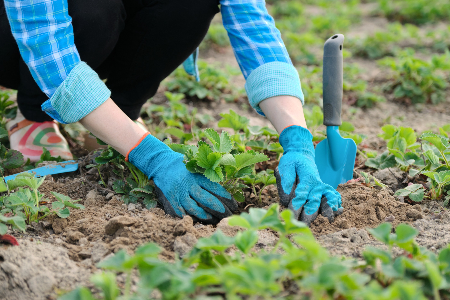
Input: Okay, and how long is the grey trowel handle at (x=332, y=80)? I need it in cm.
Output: 16.2 cm.
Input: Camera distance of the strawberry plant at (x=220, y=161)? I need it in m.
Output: 0.727 m.
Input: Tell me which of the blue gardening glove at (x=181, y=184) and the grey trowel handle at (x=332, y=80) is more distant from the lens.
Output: The grey trowel handle.
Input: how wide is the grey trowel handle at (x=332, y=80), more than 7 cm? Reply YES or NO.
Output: NO.
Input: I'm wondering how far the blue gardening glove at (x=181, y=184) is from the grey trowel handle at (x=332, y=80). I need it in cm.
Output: 33.7 cm.
